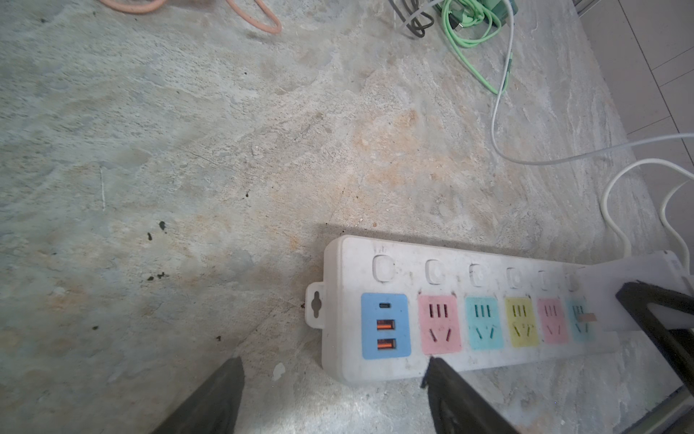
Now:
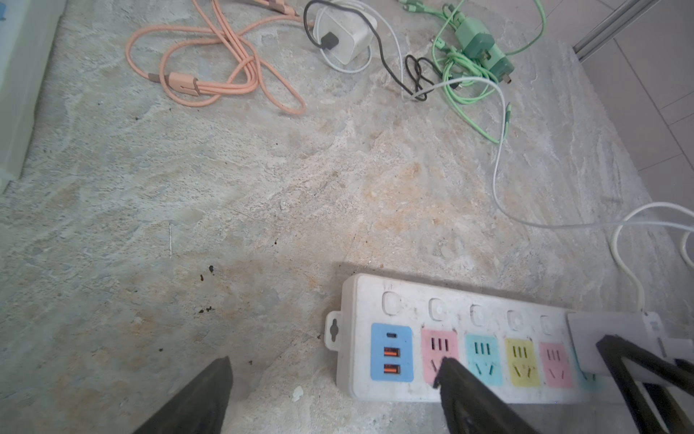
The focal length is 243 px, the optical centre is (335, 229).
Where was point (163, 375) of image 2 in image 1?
[100, 359]
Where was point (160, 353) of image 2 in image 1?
[95, 331]
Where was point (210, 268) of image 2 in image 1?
[161, 225]
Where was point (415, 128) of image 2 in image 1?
[412, 70]
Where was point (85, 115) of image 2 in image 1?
out of view
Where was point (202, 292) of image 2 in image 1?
[150, 255]
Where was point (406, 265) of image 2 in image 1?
[401, 224]
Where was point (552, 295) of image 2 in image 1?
[547, 257]
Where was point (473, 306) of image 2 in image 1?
[472, 266]
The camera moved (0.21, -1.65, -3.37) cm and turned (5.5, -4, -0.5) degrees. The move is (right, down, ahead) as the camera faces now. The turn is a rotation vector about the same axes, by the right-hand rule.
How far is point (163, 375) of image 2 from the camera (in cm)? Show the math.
In image 1: (100, 359)
Lens distortion: small, but non-square pixels can throw off triangulation
Depth ≈ 15.1 cm
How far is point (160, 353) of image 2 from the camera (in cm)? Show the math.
In image 1: (95, 331)
Lens distortion: small, but non-square pixels can throw off triangulation
Depth ≈ 15.5 cm
